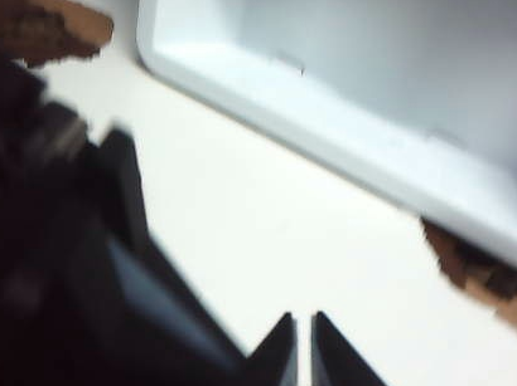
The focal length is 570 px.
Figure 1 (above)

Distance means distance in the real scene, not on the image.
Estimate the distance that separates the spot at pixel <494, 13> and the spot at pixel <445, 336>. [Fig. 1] 6.0 in
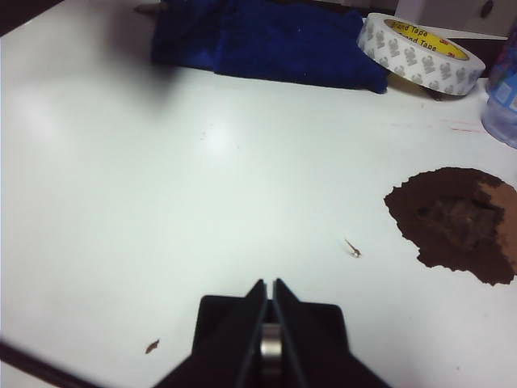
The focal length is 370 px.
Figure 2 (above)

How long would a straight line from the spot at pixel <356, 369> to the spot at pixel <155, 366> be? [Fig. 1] 1.9 in
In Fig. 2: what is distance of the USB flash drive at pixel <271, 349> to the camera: 2.9 in
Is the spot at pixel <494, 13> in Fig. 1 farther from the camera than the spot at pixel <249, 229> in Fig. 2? yes
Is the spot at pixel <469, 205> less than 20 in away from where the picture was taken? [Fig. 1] yes
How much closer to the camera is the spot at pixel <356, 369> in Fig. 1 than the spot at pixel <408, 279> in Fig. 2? 3.7 in
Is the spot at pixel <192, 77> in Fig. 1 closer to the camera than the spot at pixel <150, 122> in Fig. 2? no
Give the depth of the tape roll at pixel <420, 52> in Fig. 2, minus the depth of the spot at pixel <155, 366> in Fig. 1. 7.3 in
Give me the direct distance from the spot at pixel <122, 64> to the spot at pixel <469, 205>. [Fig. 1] 8.2 in
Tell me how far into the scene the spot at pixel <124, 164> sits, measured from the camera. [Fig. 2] 8.2 in
